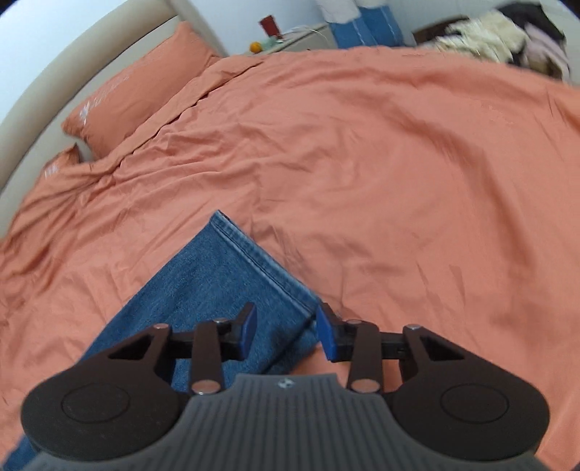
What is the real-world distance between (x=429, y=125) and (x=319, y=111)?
155 mm

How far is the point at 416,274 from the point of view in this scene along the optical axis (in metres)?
0.18

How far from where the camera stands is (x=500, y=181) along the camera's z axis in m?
0.17

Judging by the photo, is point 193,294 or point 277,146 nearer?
point 193,294

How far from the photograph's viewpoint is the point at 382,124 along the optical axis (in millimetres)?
275

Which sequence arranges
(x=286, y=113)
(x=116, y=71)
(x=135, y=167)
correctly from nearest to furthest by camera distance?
(x=286, y=113) < (x=135, y=167) < (x=116, y=71)

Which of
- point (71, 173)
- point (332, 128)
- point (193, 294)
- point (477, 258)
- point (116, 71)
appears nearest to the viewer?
point (477, 258)

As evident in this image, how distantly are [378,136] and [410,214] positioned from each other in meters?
0.11

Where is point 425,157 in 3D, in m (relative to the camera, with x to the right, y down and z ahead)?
(0.132, -0.083, 0.227)

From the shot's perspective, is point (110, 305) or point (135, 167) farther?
point (135, 167)

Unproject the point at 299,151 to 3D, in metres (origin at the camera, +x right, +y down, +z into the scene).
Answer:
(0.012, -0.103, 0.292)

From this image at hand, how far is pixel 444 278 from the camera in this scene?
0.17 m

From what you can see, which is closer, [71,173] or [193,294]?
[193,294]

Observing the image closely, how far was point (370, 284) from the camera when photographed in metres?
0.19

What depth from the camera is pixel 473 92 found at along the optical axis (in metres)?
0.23

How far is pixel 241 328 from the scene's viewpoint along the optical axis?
0.323 feet

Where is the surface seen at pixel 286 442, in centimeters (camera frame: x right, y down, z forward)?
(0.0, 3.7, 4.0)

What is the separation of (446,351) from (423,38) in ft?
6.73

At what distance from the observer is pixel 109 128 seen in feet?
2.48

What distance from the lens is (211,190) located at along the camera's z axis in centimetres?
35.0

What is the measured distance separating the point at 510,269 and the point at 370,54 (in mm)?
483

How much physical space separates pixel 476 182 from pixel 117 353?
0.26 metres

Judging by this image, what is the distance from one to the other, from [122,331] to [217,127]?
0.35 metres
